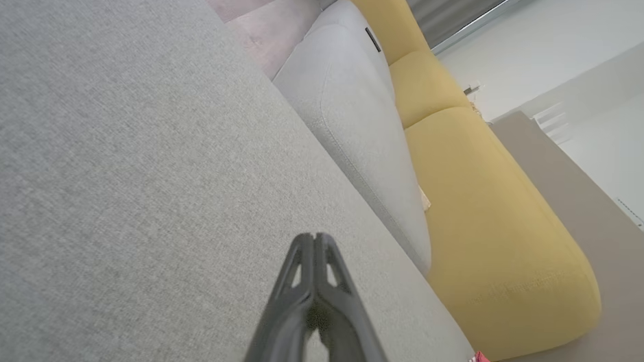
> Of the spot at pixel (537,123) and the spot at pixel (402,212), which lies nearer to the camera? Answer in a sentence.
The spot at pixel (402,212) is closest.
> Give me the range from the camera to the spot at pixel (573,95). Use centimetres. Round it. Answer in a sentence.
I'd say 183 centimeters.
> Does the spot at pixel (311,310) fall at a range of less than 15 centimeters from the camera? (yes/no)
Yes.
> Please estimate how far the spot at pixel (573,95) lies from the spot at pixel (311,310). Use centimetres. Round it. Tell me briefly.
Approximately 226 centimeters.
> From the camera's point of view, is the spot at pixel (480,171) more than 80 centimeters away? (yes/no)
Yes.
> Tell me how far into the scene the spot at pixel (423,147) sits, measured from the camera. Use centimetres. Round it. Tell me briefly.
152 centimeters or so.
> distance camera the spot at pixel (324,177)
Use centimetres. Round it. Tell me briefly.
Depth: 39 centimeters.
